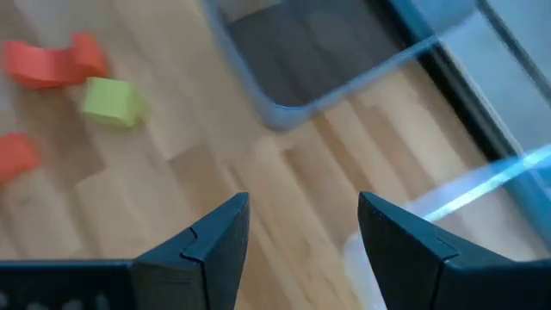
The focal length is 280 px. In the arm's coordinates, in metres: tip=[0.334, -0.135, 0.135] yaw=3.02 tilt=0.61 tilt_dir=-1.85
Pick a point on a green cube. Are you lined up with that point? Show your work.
Green cube: pixel (114, 103)
Where the gripper would land if lowered straight down: (275, 214)
Offset right in the picture ≈ -0.133 m
Offset up in the picture ≈ 0.085 m
Picture right, in the arm's axes = (cos(yaw), sin(yaw)) = (cos(3.02), sin(3.02)) = (-0.993, 0.121)
Picture up, in the arm's axes = (-sin(yaw), cos(yaw)) = (-0.121, -0.993)
Move = offset right * picture right + offset up * picture up = -0.133 * (-0.993, 0.121) + 0.085 * (-0.121, -0.993) = (0.122, -0.100) m
Goal = tip + move = (0.334, -0.135) + (0.122, -0.100) = (0.456, -0.235) m
Length of the move = sqrt(0.122^2 + (-0.100)^2) = 0.158 m
Lined up (within 0.02 m)? 0.158 >= 0.02, so no
